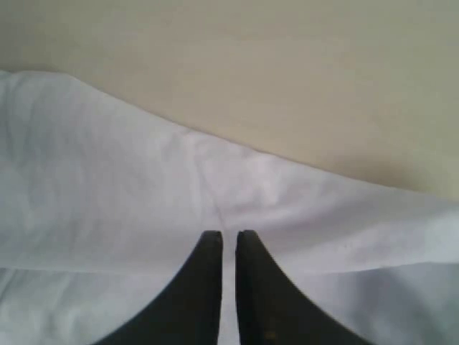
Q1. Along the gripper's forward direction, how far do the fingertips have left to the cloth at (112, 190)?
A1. about 124 millimeters

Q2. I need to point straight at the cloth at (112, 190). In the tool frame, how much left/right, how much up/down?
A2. left 79 millimeters and down 35 millimeters

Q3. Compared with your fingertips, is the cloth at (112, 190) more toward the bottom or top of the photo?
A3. top

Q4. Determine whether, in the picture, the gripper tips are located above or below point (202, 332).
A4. above

